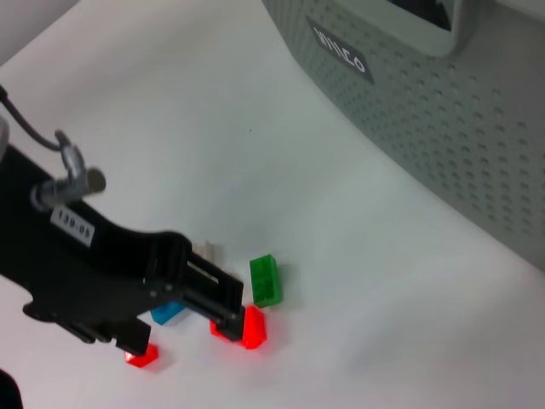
Input: From this vantage point, how far off is the point at x=395, y=349 (inches)?
Output: 11.3
Input: I'm checking: the point at x=521, y=129 further than 10 inches from the camera? Yes or no?
Output: No
Input: Depth to the point at x=100, y=37, please. In inches, please.
Output: 23.0
Input: The point at x=251, y=325 is less than 5.3 inches from camera, true? Yes or no?
Output: No
Input: the point at x=20, y=84 further than 10 inches from cam
Yes or no?
Output: Yes
Input: Tell me how far into the scene the point at x=500, y=207 sits, measured from the camera. In inches, please.
Output: 9.6
Input: Estimate depth: the point at x=57, y=103. In inches, please.
Output: 22.0
Input: What's the straight distance from the point at x=521, y=129 over to the point at x=395, y=349 (inches)?
Output: 6.0
